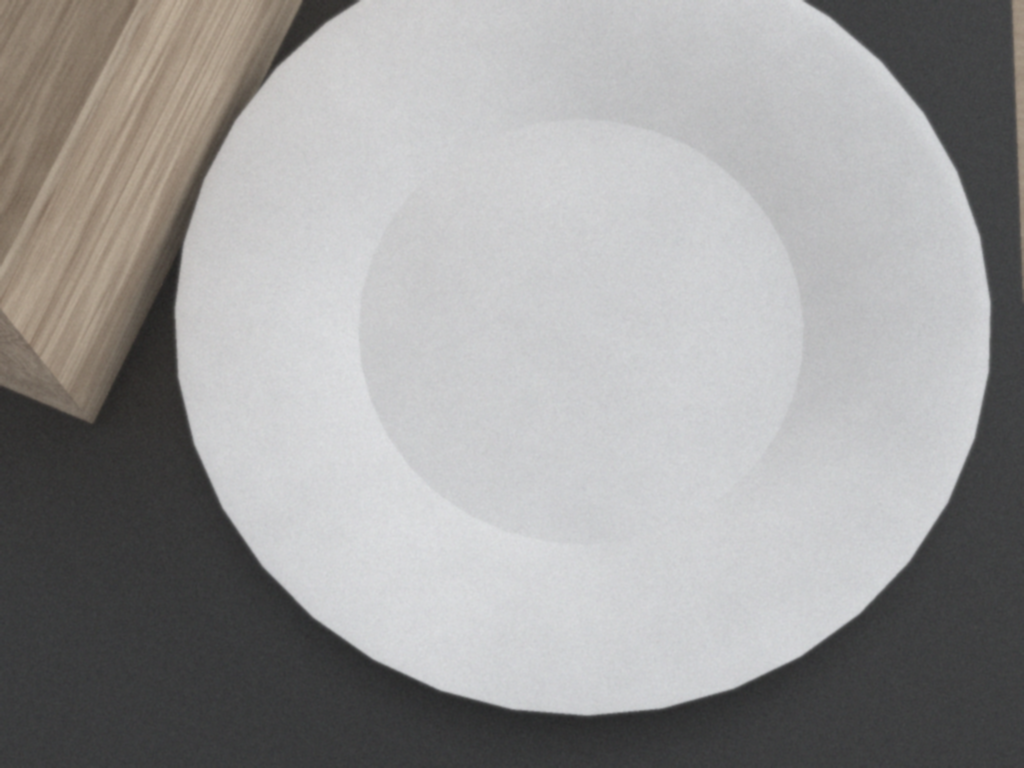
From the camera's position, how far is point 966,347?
419 mm

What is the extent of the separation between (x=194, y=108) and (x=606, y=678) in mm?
137

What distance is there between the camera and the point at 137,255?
16.53 inches

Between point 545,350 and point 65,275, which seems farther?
point 545,350

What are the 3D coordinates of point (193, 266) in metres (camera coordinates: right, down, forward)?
(-0.064, -0.023, 0.425)

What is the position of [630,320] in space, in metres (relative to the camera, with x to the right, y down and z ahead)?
(0.024, -0.013, 0.434)

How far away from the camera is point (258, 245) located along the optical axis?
43.0 centimetres

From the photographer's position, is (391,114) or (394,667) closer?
(394,667)

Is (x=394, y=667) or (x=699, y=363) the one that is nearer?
(x=394, y=667)

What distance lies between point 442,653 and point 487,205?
0.096 meters

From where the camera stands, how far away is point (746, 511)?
1.379 ft

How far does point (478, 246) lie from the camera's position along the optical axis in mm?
439

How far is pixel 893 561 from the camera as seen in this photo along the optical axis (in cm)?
40.7

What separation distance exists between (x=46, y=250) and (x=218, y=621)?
0.090 metres

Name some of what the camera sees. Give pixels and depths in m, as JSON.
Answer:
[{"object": "plate", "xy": [583, 339], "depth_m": 0.433}]

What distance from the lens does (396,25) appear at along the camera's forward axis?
0.441m

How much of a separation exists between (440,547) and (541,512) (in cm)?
2.2

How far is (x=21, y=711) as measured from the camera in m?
0.419
